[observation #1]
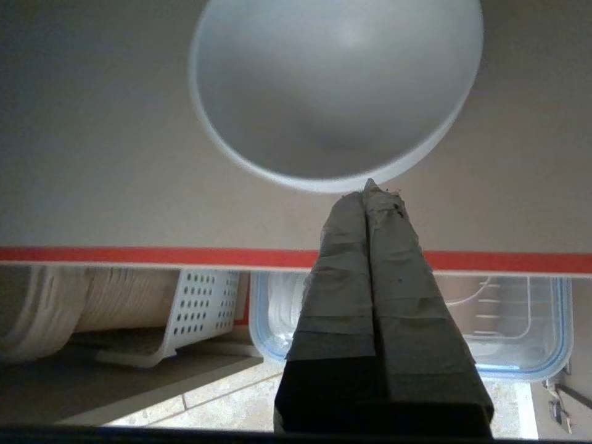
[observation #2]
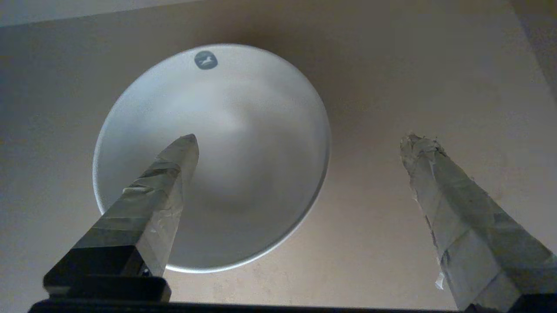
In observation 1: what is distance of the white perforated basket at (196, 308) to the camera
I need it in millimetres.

Approximately 518 millimetres

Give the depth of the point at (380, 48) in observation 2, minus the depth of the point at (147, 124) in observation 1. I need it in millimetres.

-38 millimetres

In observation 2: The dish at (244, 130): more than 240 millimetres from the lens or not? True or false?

False

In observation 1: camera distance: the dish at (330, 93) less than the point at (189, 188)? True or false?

True

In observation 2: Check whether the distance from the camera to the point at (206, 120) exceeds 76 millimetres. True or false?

True

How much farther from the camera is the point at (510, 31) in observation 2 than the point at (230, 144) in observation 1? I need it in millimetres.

37 millimetres

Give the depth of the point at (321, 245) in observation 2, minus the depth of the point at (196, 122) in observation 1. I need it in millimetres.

-70 millimetres

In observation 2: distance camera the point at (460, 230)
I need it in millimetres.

Approximately 80 millimetres

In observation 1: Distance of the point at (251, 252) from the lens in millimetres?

Approximately 213 millimetres

